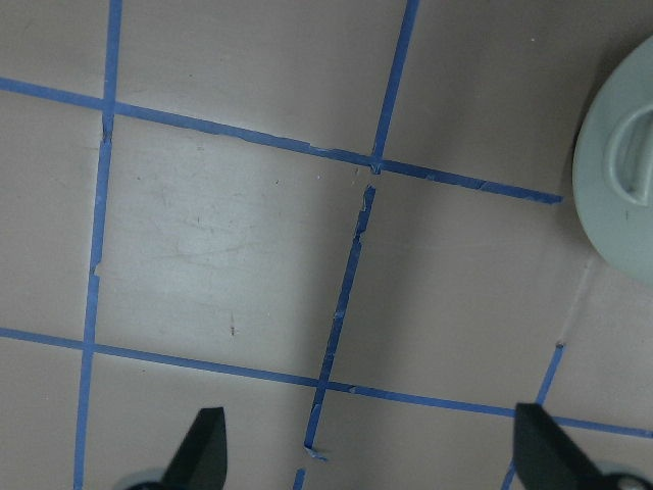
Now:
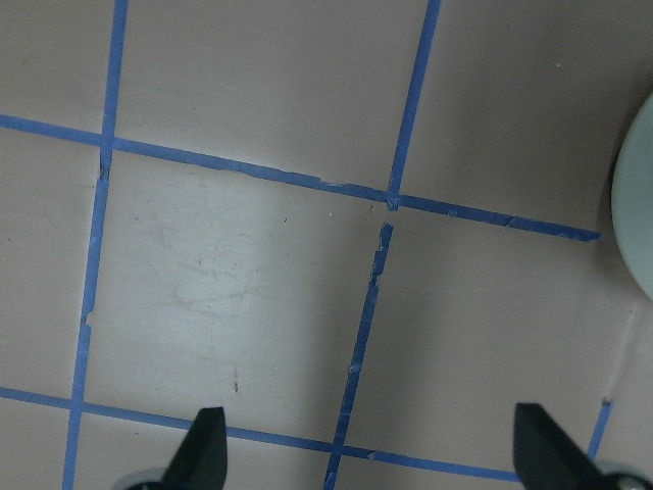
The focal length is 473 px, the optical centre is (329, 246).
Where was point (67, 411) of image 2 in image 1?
[80, 352]
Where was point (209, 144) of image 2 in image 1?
[205, 109]
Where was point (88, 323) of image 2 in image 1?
[96, 273]
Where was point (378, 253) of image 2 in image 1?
[361, 213]
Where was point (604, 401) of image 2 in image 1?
[558, 344]
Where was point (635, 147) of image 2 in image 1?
[597, 120]
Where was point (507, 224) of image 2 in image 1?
[479, 187]
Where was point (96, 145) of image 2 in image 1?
[98, 109]
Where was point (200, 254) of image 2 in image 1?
[198, 212]
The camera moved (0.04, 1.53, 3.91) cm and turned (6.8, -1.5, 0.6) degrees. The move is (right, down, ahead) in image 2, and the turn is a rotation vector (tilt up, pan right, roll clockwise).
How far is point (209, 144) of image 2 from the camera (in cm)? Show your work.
In image 1: (205, 109)
Lens distortion: small
Without the rotation = (205, 109) rotated by (-6.8, 1.5, -0.6) degrees = (220, 170)
Parallax in y = 170 - 144 = 26 px
Pixels from centre = 170 - 246 = -76 px
Depth = (focal length · move down - pixels from centre · move ahead) / parallax = (473 · 1.53 - (-76) · 3.91) / 26 = (723.69 - (-297.16)) / 26 = 1020.85 / 26 = 39.3 cm
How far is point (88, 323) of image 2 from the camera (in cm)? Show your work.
In image 1: (96, 273)
Lens distortion: small
Without the rotation = (96, 273) rotated by (-6.8, 1.5, -0.6) degrees = (109, 332)
Parallax in x = 109 - 88 = 21 px
Pixels from centre = 109 - 329 = -220 px
Depth = (focal length · move right - pixels from centre · move ahead) / parallax = (473 · 0.04 - (-220) · 3.91) / 21 = (18.92 - (-860.2)) / 21 = 879.12 / 21 = 41.9 cm
